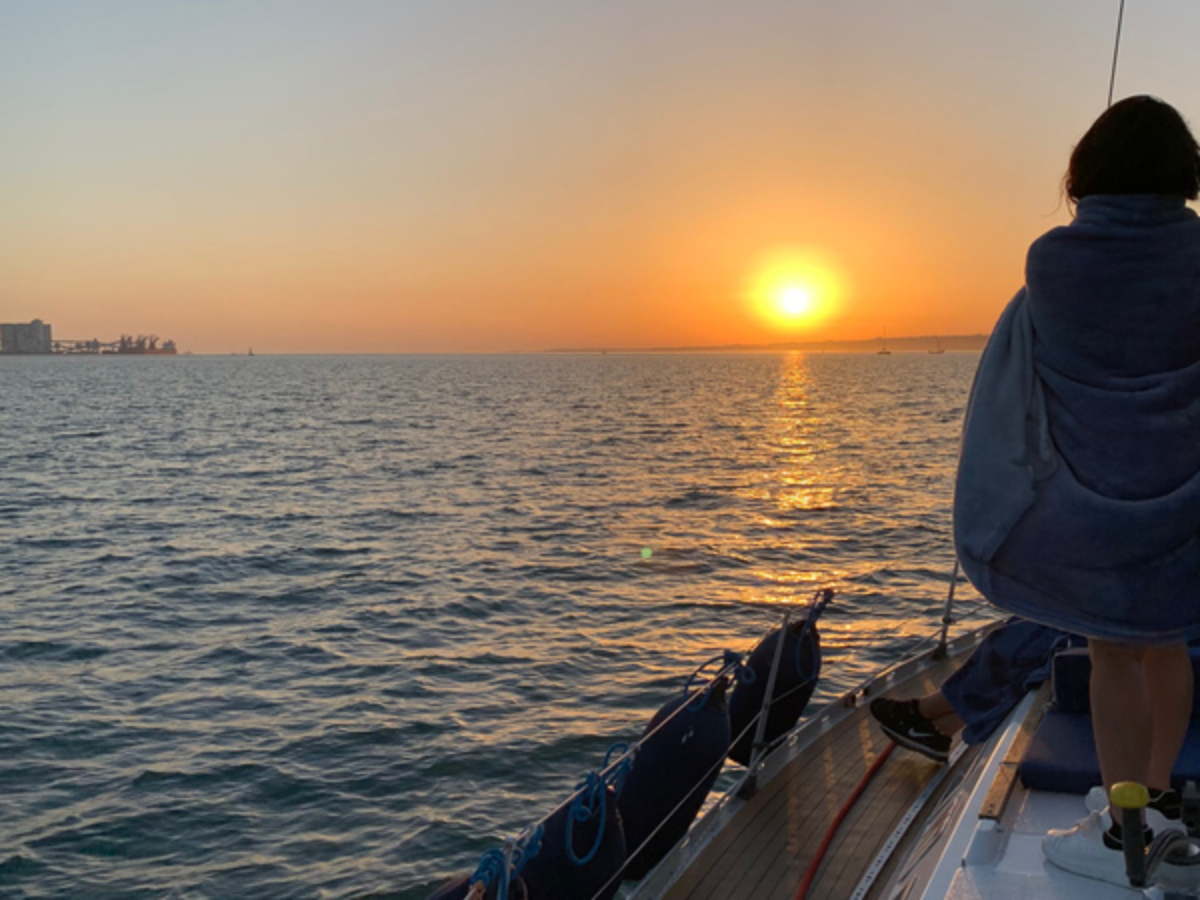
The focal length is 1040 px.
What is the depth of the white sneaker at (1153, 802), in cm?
262.6
